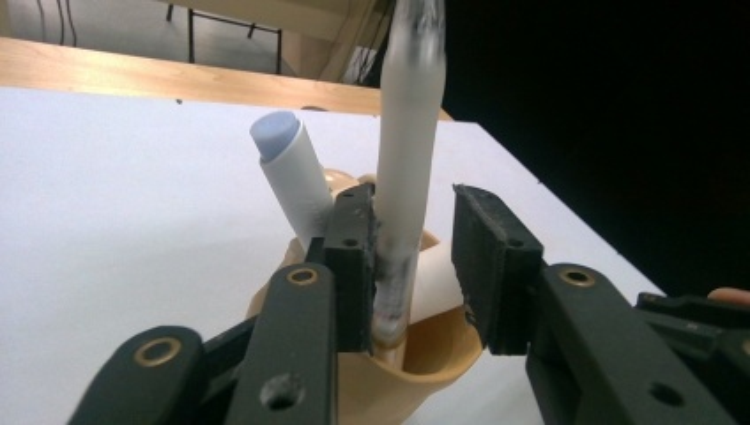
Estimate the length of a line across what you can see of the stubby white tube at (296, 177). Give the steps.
True span: about 1.3 cm
Edges: (271, 188), (322, 166)
Apparent span = sqrt((322 - 271)^2 + (188 - 166)^2) = 56 px
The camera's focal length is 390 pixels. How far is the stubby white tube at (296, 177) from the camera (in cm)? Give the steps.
Depth = focal length * true span / apparent span = 390 * 1.3 / 56 = 9.1 cm
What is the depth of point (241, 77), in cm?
40.4
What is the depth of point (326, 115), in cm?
37.4
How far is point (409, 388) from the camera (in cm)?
11.6
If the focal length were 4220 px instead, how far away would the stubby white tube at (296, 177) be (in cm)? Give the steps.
Depth = focal length * true span / apparent span = 4220 * 1.3 / 56 = 98.0 cm
